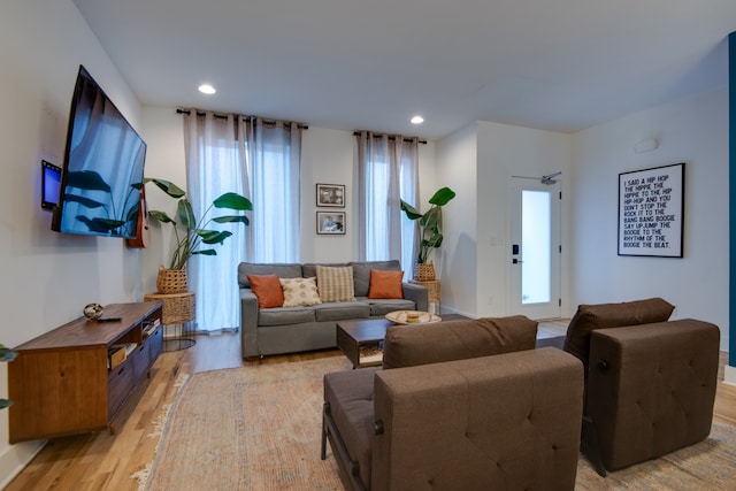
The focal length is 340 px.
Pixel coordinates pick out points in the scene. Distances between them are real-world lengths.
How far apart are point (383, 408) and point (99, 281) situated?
2.81 meters

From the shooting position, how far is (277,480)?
166cm

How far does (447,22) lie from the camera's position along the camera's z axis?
2.52 metres

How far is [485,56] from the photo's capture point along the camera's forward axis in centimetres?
298

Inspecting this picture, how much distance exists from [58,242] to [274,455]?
1881 mm

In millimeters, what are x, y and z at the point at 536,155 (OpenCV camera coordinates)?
(2411, -1284, 4910)

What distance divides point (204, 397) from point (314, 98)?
10.3 ft

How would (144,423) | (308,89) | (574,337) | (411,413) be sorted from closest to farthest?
(411,413) < (574,337) < (144,423) < (308,89)

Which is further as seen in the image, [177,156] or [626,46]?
[177,156]

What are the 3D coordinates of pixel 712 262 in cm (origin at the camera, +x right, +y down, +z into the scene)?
(354, 18, 352)

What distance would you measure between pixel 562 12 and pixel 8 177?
11.4 ft

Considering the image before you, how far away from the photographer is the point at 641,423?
1.65 meters

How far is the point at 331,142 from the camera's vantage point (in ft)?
16.1

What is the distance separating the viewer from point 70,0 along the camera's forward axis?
7.50 feet

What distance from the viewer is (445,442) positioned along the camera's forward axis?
110cm

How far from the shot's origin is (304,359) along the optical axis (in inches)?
133

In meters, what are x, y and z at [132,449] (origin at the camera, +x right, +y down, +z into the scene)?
(-1.31, 1.14, 1.91)

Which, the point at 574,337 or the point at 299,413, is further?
the point at 299,413

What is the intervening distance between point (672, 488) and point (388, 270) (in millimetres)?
3169

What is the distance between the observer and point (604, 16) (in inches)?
95.7

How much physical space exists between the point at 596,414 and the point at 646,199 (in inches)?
140

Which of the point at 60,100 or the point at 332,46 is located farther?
the point at 332,46

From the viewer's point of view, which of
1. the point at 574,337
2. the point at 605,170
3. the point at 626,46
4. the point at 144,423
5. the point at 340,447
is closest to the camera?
the point at 340,447
